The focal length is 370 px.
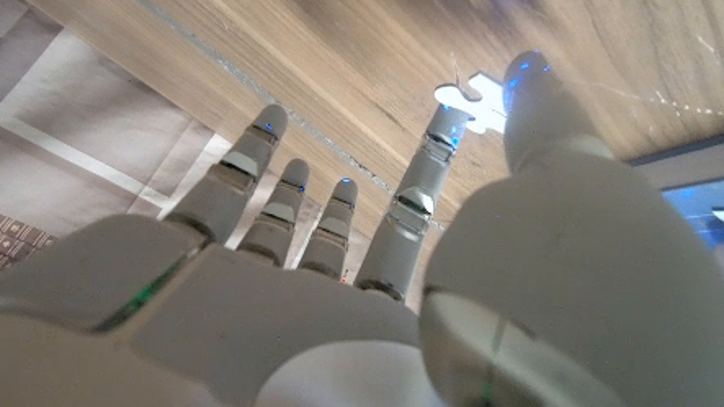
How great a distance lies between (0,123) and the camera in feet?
1.469

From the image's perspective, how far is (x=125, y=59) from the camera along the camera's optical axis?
45.0 cm

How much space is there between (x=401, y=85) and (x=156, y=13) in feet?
0.746

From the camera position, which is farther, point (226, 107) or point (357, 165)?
point (226, 107)

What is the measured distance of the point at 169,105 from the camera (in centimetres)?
53.3

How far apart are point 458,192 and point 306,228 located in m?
0.352

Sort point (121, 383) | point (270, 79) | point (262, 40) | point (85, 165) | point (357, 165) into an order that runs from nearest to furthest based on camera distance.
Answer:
point (121, 383) → point (262, 40) → point (270, 79) → point (357, 165) → point (85, 165)

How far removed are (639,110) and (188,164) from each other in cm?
54.4

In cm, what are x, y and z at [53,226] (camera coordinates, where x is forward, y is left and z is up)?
(47.5, 39.5, -2.6)

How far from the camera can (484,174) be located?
275 mm

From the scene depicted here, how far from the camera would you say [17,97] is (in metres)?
0.454

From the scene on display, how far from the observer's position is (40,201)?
46.8 cm

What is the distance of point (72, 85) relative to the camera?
0.480m

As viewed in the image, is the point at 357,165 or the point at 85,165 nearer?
the point at 357,165

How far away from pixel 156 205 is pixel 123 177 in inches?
2.11

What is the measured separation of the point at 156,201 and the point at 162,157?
59mm

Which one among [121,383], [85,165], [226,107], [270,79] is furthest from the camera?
[85,165]

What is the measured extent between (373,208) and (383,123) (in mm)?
227

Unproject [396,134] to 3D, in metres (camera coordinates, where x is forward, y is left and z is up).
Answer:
(0.288, -0.027, 0.051)

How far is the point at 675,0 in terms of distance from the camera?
116 millimetres

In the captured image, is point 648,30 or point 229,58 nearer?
point 648,30

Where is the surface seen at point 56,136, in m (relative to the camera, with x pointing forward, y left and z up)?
(0.473, 0.395, 0.081)

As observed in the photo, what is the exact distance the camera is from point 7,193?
0.453 meters
